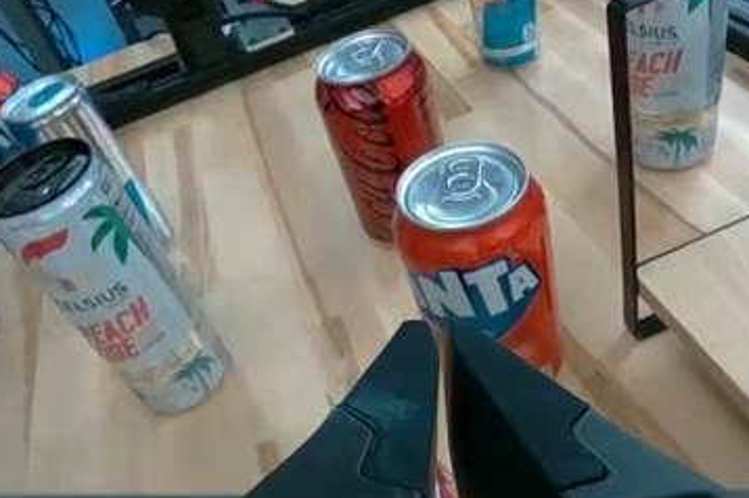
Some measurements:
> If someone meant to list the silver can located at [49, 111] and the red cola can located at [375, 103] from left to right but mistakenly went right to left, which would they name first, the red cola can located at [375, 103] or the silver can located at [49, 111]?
the red cola can
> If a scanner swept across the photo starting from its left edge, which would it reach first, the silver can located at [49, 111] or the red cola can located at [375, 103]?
the silver can
